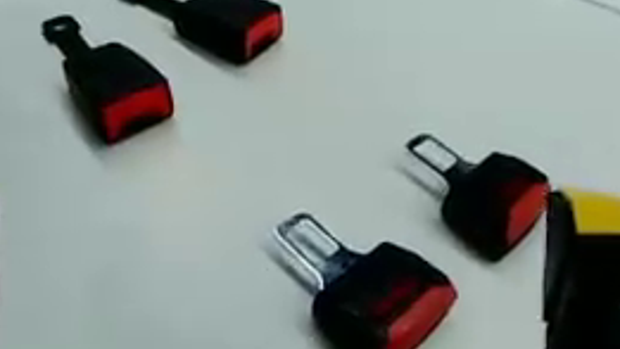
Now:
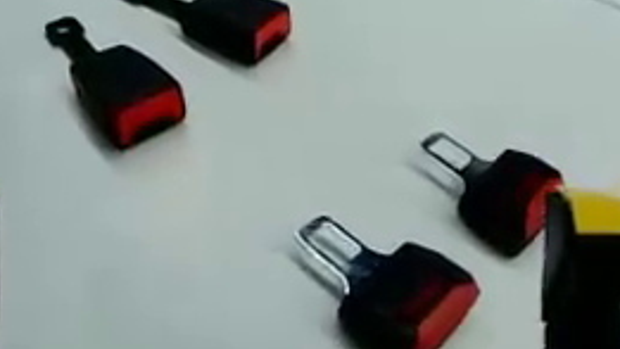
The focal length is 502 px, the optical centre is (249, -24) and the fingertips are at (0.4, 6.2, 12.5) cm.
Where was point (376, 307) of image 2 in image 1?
[347, 306]
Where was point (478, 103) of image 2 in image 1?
[469, 106]
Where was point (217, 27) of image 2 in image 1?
[210, 27]
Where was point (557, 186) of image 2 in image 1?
[545, 188]
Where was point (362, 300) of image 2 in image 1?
[335, 298]
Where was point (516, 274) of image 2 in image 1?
[497, 277]
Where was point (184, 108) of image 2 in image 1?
[171, 104]
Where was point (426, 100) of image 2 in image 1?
[415, 102]
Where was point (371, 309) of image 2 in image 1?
[343, 309]
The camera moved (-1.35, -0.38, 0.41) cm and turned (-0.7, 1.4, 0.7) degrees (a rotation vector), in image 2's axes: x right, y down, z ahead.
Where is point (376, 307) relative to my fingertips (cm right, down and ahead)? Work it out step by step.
In image 1: (347, 306)
Lens distortion: too large to triangulate
Depth by eye ≈ 16.1 cm
Right of the camera ≈ 5.0 cm
Down from the camera ≈ 13.0 cm
Offset = (right, down, depth) − fingertips = (5.0, 13.0, 16.1) − (0.4, 6.2, 12.5) = (4.6, 6.8, 3.6) cm
Would closing now pinch that exact spot? no
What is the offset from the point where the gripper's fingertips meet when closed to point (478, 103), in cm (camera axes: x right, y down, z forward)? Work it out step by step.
In image 1: (469, 106)
Lens distortion: too large to triangulate
Depth by eye ≈ 30.6 cm
Right of the camera ≈ 15.5 cm
Down from the camera ≈ 8.6 cm
Offset = (right, down, depth) − fingertips = (15.5, 8.6, 30.6) − (0.4, 6.2, 12.5) = (15.1, 2.4, 18.1) cm
Would closing now pinch that exact spot? no
